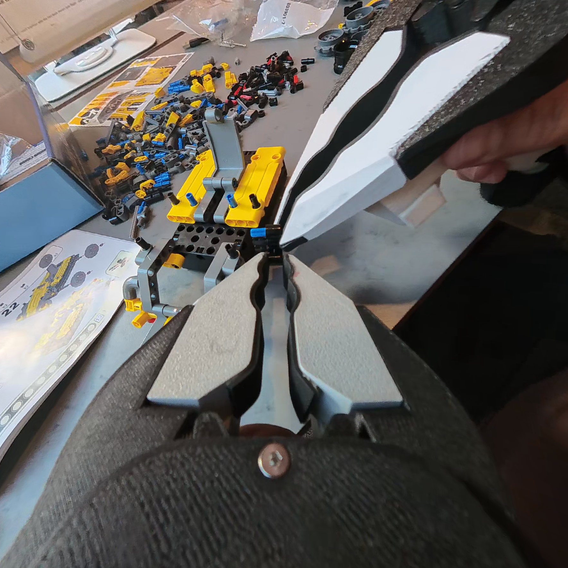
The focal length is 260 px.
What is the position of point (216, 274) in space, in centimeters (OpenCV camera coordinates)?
(-3.8, -0.6, 14.3)

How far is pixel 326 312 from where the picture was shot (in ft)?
0.305

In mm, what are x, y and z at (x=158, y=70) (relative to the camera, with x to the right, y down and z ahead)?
(-198, -337, 396)

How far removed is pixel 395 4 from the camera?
11.7 cm

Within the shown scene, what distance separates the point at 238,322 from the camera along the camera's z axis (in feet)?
0.288

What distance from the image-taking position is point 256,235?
0.135m

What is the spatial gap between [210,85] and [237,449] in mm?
402

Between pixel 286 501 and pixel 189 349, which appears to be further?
pixel 189 349

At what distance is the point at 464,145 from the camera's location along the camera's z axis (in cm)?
10.2

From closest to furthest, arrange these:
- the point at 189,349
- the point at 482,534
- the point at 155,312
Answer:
the point at 482,534, the point at 189,349, the point at 155,312

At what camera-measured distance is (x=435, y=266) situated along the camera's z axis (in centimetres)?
16.0

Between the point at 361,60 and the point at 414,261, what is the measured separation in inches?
4.37

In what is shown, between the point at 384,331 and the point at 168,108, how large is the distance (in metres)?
0.373

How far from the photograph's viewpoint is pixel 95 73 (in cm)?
43.9

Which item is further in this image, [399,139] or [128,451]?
[399,139]

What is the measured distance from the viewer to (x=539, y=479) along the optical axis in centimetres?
12.5

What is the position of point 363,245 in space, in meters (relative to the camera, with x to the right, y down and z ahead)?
(0.054, -0.026, 0.177)

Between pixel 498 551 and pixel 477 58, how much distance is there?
0.120 meters

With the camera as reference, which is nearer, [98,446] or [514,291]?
[98,446]

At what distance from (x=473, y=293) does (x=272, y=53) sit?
0.384m

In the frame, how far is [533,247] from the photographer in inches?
9.75

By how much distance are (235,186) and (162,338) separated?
127 millimetres

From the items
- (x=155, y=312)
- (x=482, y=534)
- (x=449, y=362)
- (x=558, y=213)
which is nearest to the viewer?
(x=482, y=534)
